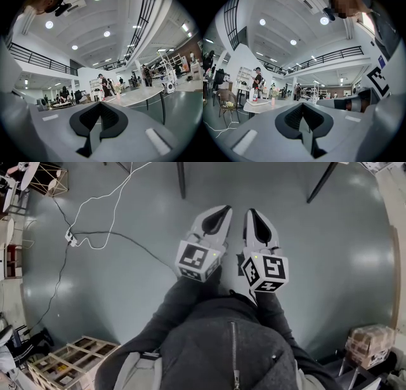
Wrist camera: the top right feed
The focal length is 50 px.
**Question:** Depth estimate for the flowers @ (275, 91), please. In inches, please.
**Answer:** 27.0 in

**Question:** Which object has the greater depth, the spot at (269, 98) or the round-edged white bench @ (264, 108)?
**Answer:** the spot at (269, 98)

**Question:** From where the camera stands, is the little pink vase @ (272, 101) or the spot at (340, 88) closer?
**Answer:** the little pink vase @ (272, 101)

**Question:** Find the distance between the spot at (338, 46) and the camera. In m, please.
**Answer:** 3.413 m

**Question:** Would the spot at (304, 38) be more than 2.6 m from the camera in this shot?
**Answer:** yes

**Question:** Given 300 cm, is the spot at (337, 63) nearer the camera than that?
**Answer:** yes

